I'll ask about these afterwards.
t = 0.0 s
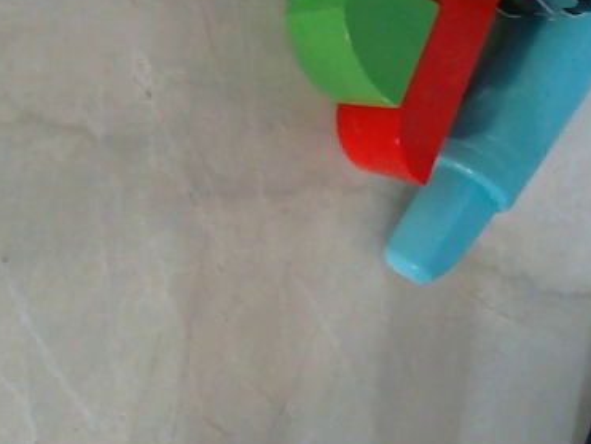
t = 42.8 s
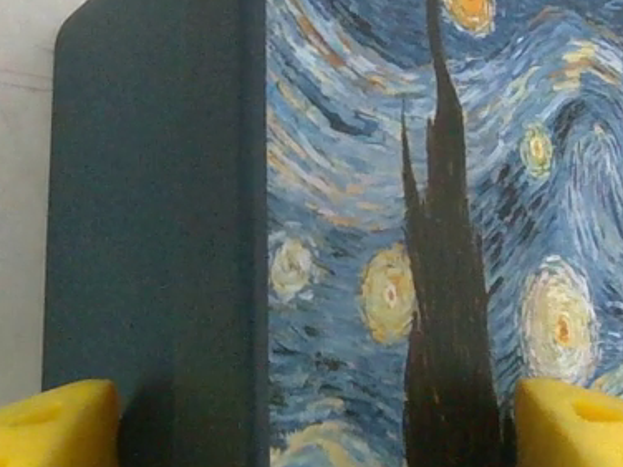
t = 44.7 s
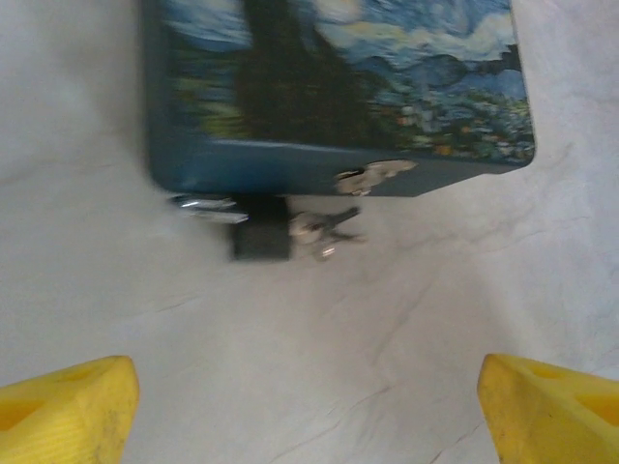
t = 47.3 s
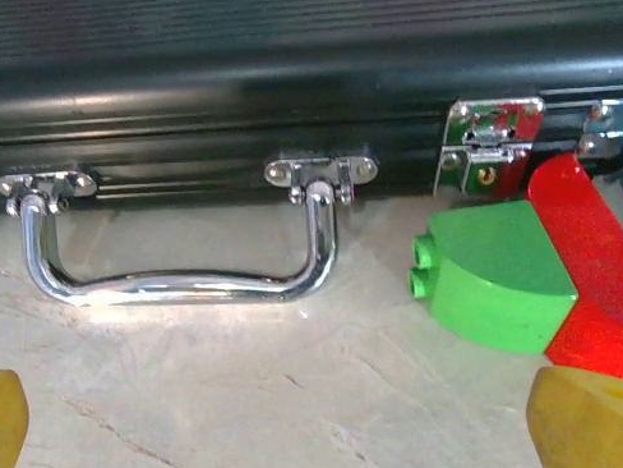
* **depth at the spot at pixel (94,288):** 163 mm
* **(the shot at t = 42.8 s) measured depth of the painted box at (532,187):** 100 mm
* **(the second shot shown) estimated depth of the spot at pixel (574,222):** 107 mm
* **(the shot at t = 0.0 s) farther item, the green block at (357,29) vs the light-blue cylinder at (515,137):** the light-blue cylinder
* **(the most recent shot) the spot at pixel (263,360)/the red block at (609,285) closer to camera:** the red block at (609,285)
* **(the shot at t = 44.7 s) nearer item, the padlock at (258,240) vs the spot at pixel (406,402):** the padlock at (258,240)
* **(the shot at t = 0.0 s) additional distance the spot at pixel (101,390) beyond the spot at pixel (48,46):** 28 mm
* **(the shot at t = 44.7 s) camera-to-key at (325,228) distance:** 206 mm
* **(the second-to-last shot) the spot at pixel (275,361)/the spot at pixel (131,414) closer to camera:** the spot at pixel (131,414)
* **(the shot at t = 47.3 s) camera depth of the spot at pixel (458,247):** 138 mm
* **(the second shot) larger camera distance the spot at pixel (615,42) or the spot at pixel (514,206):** the spot at pixel (615,42)
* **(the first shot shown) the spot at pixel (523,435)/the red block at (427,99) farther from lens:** the spot at pixel (523,435)
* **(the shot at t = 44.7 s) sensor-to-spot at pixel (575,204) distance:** 336 mm
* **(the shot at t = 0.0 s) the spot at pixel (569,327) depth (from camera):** 280 mm
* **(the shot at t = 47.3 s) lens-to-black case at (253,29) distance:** 150 mm
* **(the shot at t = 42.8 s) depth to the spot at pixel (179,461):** 77 mm
